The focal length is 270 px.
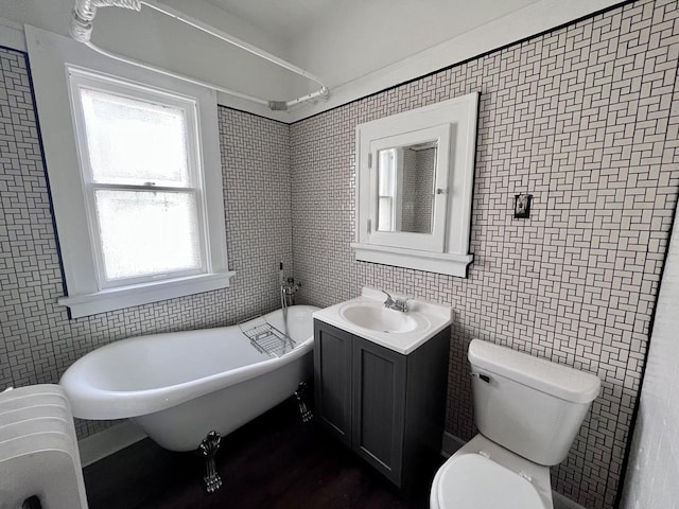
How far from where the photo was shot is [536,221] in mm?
1275

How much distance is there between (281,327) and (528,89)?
225 centimetres

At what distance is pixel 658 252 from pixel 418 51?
1494 mm

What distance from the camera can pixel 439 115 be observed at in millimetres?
1475

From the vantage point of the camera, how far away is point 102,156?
163cm

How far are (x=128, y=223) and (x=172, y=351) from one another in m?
0.90

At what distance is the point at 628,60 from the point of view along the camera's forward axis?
3.35 ft

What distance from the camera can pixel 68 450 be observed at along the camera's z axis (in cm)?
68

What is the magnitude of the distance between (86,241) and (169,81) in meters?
1.12

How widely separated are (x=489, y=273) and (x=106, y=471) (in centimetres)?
243

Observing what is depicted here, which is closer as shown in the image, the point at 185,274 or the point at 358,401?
the point at 358,401

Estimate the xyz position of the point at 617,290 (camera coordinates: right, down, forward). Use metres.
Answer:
(1.15, 0.15, 1.11)

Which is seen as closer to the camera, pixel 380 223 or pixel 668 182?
pixel 668 182

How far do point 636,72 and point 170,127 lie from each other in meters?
2.44

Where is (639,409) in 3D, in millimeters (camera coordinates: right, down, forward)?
(1211, 628, 1091)

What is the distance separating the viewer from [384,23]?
1679 mm

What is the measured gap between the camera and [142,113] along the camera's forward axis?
1.76 meters

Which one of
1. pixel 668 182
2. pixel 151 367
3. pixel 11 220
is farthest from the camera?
pixel 151 367

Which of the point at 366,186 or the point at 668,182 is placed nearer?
the point at 668,182

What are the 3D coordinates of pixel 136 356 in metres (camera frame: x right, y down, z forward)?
(-1.28, 0.65, 1.70)

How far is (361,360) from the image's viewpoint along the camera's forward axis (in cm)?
146

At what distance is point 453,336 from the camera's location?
160 centimetres

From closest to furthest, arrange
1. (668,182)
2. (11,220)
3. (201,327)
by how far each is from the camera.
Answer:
(668,182) < (11,220) < (201,327)
